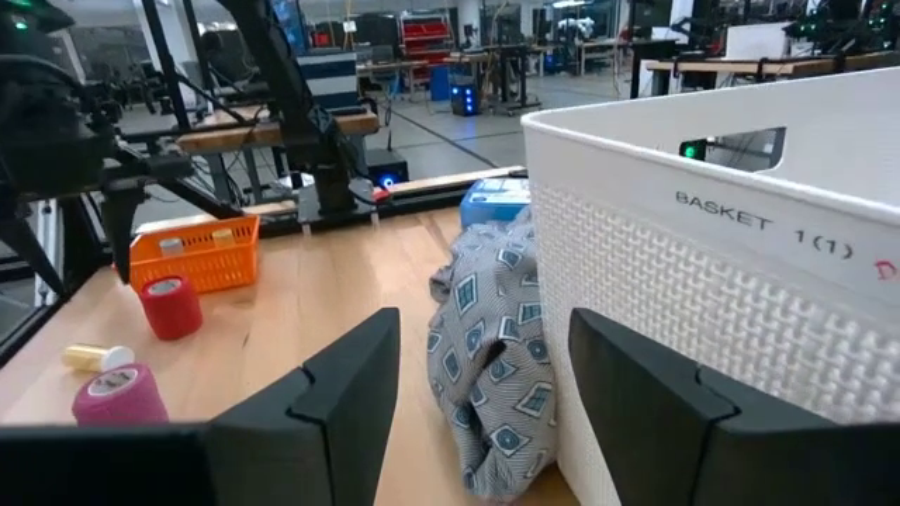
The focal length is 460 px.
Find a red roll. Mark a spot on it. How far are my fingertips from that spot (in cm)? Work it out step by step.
Where the fingertips would meet: at (492, 327), depth ≈ 10.9 cm
Red roll: at (169, 305), depth ≈ 45.6 cm
Forward = object depth - fingertip depth = 45.6 - 10.9 = 34.7 cm
Right of the fingertips ≈ -29.1 cm
Down from the fingertips ≈ 3.8 cm
Straight-line distance = √(forward² + right² + down²) = √(34.7² + (-29.1)² + 3.8²) = 45.4 cm
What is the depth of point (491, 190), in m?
0.70
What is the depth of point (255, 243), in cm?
55.6
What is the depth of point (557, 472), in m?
0.28
